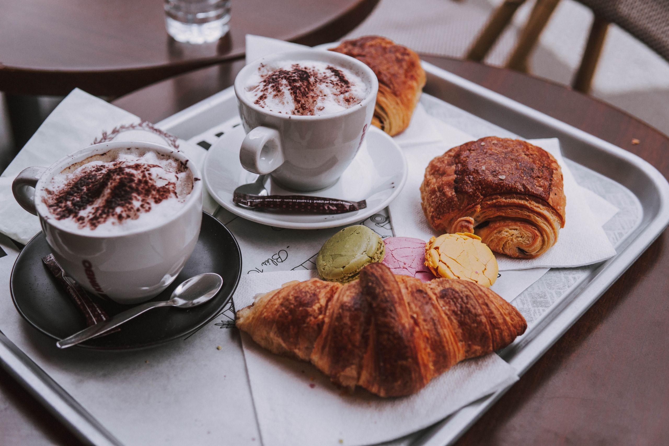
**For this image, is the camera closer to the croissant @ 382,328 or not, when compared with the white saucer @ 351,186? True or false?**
true

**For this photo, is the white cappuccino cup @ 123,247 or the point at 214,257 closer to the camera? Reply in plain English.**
The white cappuccino cup @ 123,247 is closer.

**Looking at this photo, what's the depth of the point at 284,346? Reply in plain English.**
About 0.420 meters.

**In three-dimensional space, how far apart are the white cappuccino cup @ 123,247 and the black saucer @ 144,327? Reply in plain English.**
Roughly 0.060 meters.

